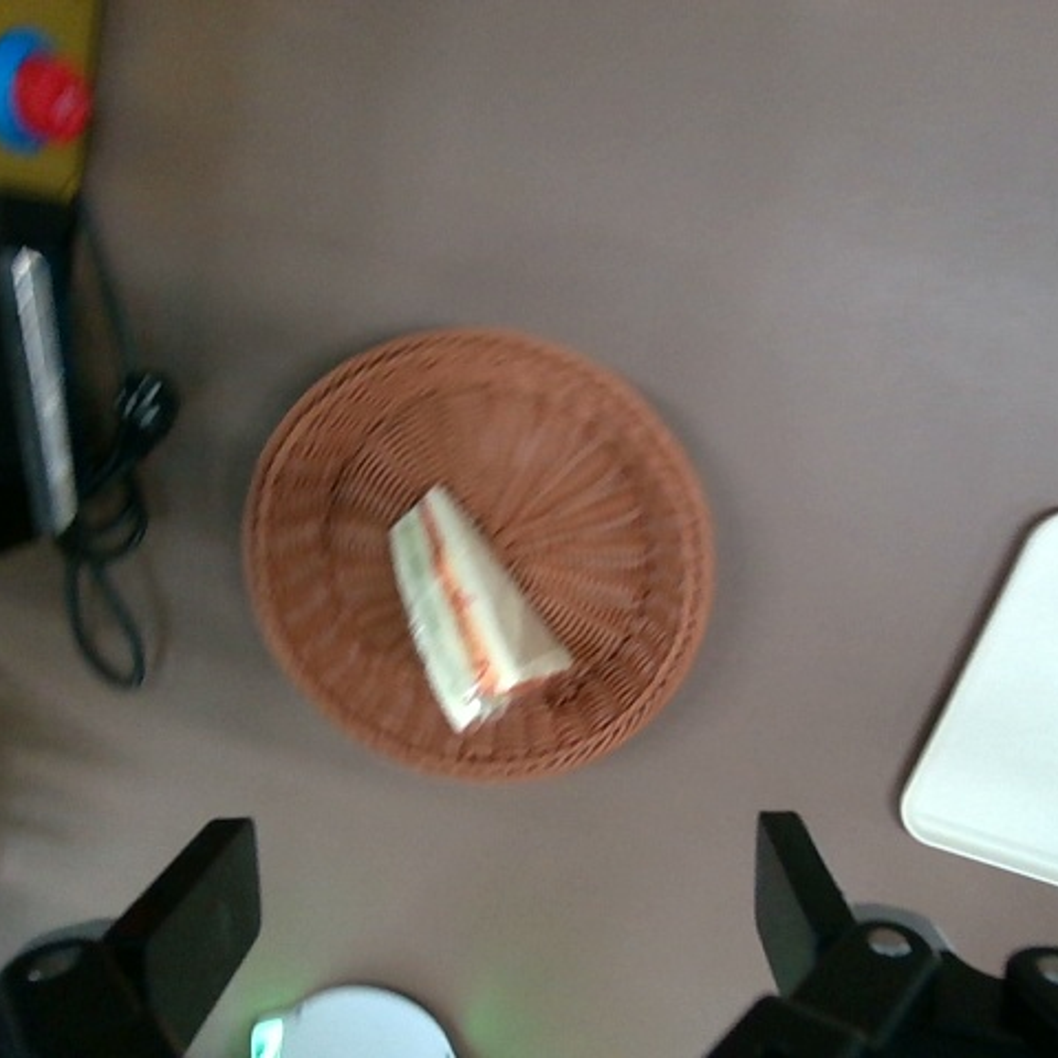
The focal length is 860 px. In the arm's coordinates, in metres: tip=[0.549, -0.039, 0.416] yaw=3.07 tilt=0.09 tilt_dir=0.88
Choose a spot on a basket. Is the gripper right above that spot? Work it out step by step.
Basket: pixel (624, 463)
Spot straight below the gripper: (627, 476)
Offset right in the image ≈ -0.002 m
Offset up in the image ≈ 0.009 m
Image right, in the arm's axes = (cos(yaw), sin(yaw)) = (cos(3.07), sin(3.07)) = (-0.997, 0.072)
Image up, in the arm's axes = (-sin(yaw), cos(yaw)) = (-0.072, -0.997)
Move = offset right × image right + offset up × image up = -0.002 × (-0.997, 0.072) + 0.009 × (-0.072, -0.997) = (0.001, -0.009) m
New position = tip + move = (0.549, -0.039) + (0.001, -0.009) = (0.550, -0.048) m
Distance to move = √(0.001² + (-0.009)²) = 0.009 m
Lined up (within 0.02 m)? 0.009 < 0.02, so yes
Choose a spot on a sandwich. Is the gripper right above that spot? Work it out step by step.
Sandwich: pixel (468, 611)
Spot straight below the gripper: (627, 476)
Offset right in the image ≈ -0.091 m
Offset up in the image ≈ -0.068 m
Image right, in the arm's axes = (cos(yaw), sin(yaw)) = (cos(3.07), sin(3.07)) = (-0.997, 0.072)
Image up, in the arm's axes = (-sin(yaw), cos(yaw)) = (-0.072, -0.997)
Move = offset right × image right + offset up × image up = -0.091 × (-0.997, 0.072) + (-0.068) × (-0.072, -0.997) = (0.096, 0.061) m
New position = tip + move = (0.549, -0.039) + (0.096, 0.061) = (0.645, 0.022) m
Distance to move = √(0.096² + 0.061²) = 0.114 m
Lined up (within 0.02 m)? 0.114 ≥ 0.02, so no
